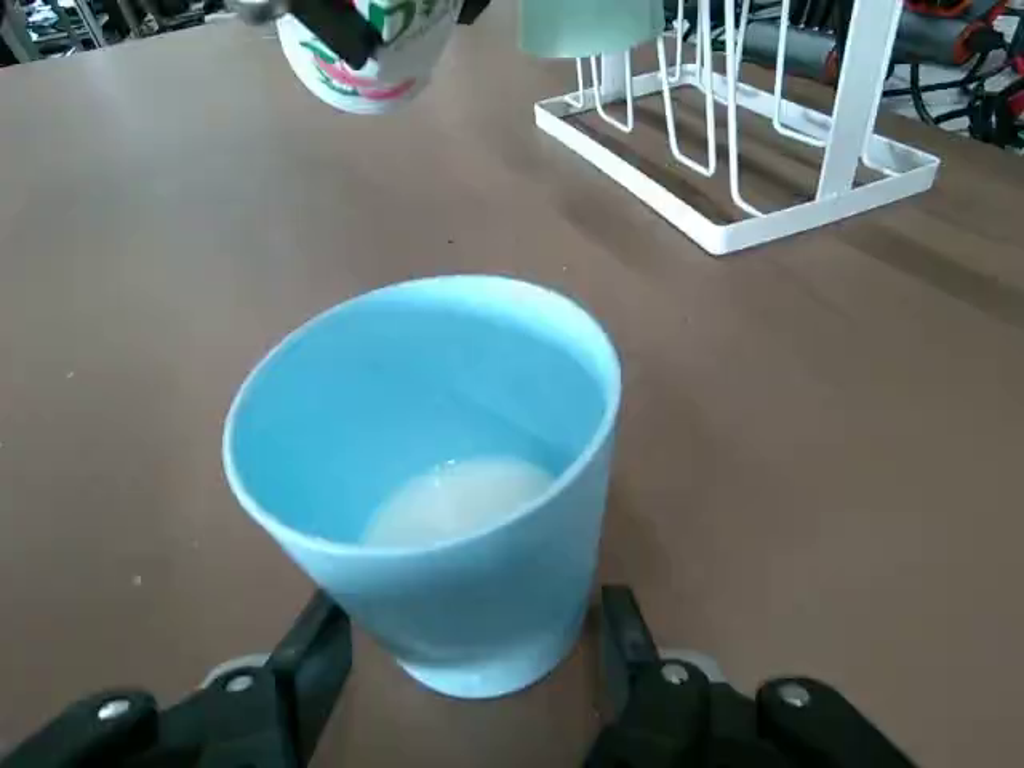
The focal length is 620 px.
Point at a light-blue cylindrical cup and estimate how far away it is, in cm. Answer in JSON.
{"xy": [439, 372], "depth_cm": 16.1}
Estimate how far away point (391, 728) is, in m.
0.153
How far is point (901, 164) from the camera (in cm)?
32.2
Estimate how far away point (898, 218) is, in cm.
29.7
